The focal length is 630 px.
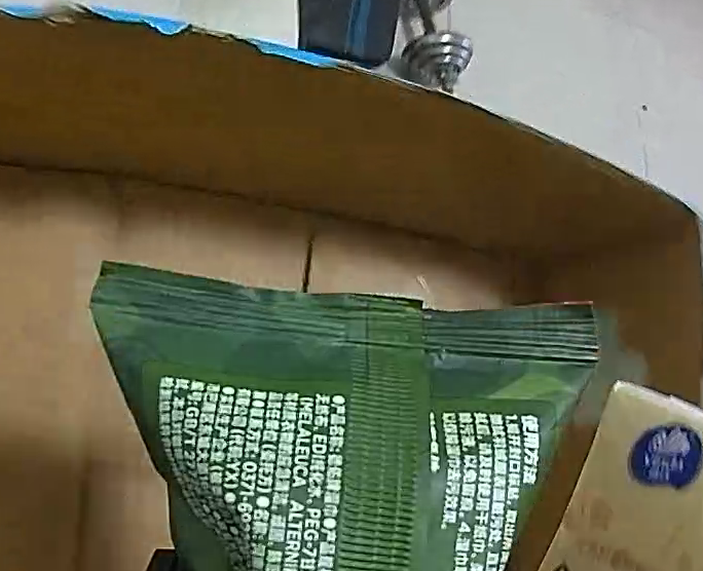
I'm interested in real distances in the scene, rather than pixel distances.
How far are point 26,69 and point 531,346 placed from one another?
0.157 metres

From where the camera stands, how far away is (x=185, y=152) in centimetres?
21.8

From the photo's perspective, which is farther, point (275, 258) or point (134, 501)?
point (275, 258)

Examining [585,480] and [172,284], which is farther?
[585,480]

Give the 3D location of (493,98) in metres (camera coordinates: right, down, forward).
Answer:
(0.300, -0.400, 1.275)

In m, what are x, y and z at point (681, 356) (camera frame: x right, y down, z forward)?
(0.127, 0.023, 0.218)

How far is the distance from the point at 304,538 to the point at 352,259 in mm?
194

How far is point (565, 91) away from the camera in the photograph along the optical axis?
53.95 inches

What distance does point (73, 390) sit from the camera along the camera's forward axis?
221 mm

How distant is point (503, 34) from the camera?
1.334 meters

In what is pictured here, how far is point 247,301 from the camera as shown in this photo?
0.097 metres

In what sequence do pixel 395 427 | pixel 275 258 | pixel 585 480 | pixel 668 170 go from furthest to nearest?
pixel 668 170, pixel 275 258, pixel 585 480, pixel 395 427

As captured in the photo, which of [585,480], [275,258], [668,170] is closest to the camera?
[585,480]

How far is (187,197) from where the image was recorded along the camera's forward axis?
9.84 inches

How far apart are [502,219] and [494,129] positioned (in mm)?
73

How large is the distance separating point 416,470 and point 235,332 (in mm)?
33

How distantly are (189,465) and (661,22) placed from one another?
1999 millimetres

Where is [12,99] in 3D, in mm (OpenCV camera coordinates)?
(-106, -64, 177)

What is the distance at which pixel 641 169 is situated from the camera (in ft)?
4.658

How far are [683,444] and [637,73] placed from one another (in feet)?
5.447

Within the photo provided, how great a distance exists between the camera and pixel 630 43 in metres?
1.527

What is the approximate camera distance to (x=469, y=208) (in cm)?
24.9

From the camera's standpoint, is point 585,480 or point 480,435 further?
point 585,480
